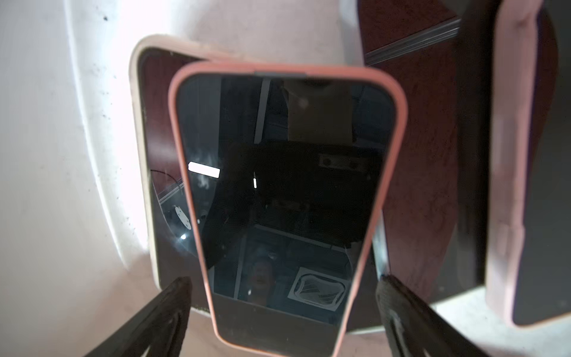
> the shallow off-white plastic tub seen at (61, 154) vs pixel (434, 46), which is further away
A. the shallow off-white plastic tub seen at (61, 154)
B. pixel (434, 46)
A
